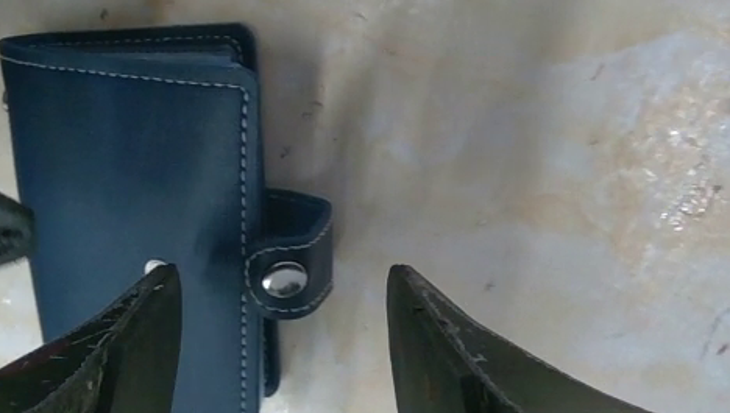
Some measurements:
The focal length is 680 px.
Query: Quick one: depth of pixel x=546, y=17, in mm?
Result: around 148 millimeters
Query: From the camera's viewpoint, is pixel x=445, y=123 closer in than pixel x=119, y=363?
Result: no
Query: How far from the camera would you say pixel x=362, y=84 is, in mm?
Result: around 162 millimeters
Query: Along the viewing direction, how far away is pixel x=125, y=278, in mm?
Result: around 166 millimeters
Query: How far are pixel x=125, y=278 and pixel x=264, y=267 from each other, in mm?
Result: around 43 millimeters
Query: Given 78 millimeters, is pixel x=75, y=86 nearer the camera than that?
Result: no
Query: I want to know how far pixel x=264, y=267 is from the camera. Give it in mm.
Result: around 147 millimeters
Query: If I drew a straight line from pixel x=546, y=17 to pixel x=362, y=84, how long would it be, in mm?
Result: around 44 millimeters
